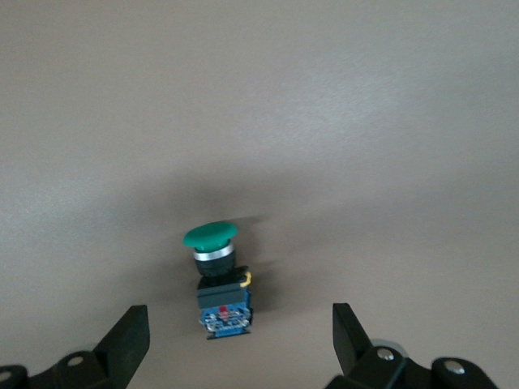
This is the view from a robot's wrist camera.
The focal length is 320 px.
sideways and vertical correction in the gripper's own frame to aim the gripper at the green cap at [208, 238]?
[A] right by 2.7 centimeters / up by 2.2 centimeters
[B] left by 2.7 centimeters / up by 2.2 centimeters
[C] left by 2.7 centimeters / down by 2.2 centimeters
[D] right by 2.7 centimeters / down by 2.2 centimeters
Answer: B
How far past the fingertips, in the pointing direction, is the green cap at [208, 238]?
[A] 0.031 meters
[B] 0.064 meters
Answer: B
